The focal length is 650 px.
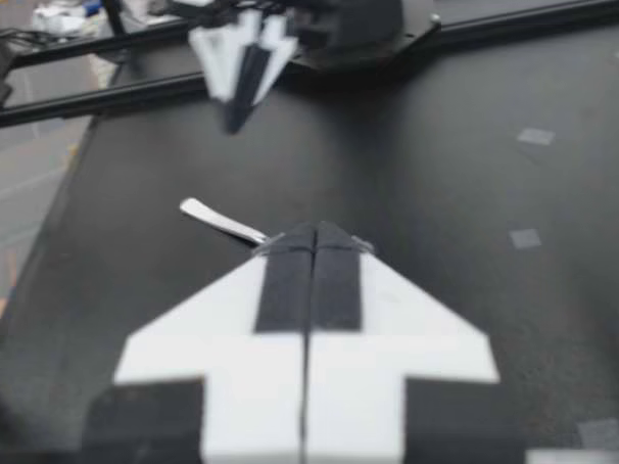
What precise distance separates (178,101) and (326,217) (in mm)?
321

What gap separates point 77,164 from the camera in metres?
0.71

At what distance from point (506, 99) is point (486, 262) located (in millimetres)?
236

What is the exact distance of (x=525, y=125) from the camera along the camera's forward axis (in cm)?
60.8

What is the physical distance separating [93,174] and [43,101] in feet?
0.66

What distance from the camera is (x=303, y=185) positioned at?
60.0 centimetres

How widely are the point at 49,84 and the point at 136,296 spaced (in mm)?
513

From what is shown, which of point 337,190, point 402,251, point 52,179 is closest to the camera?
point 402,251

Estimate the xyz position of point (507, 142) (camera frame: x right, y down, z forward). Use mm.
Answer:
(179, -81, 592)

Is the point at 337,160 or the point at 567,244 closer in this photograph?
the point at 567,244

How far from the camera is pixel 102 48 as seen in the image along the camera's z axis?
3.137 ft

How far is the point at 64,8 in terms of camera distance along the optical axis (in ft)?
11.73

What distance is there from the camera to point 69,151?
2.472 feet

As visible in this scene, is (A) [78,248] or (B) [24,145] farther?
(B) [24,145]

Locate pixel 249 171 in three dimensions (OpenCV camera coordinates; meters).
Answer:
(-0.058, -0.059, 0.636)

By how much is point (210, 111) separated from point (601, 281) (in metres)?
0.47

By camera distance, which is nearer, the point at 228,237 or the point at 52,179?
the point at 228,237

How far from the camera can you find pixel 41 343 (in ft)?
1.66

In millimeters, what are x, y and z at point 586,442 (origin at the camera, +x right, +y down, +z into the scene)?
(154, 117, 358)

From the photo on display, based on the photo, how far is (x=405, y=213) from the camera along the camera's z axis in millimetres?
542

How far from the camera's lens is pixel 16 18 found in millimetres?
3854

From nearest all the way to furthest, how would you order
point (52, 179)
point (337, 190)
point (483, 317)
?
1. point (483, 317)
2. point (337, 190)
3. point (52, 179)

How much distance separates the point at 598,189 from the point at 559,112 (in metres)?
0.12
